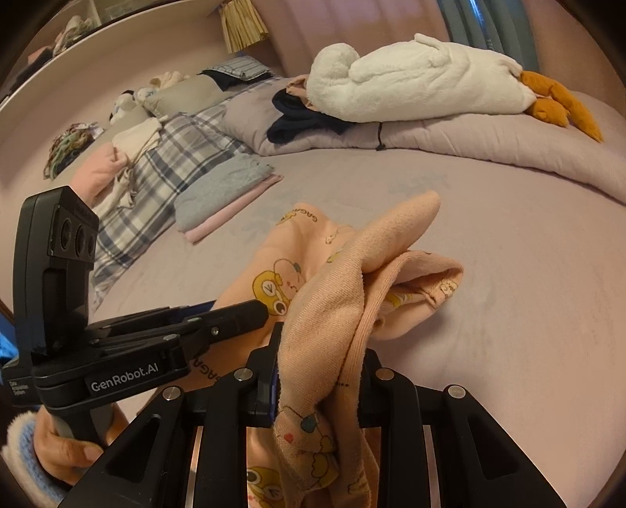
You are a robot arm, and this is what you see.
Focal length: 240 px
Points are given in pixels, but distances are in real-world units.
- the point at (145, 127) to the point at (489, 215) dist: 94.3 centimetres
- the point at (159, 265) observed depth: 45.6 centimetres
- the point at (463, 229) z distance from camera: 24.3 centimetres
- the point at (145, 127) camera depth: 56.2 centimetres
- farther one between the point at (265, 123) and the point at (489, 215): the point at (265, 123)
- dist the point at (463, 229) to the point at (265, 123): 65.2 centimetres
